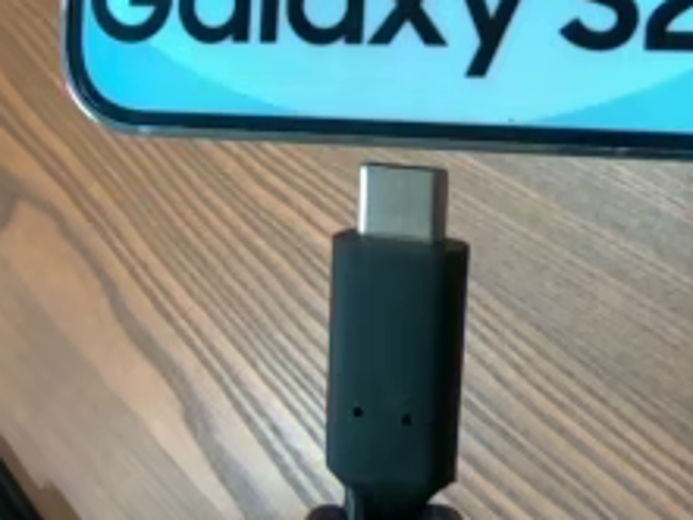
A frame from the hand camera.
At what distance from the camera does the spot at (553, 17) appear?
8.2 cm

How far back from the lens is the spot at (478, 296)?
36.6 cm

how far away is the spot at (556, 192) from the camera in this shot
34.9 cm

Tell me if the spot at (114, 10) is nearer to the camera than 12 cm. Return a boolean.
true

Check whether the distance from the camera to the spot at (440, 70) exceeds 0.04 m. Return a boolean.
true

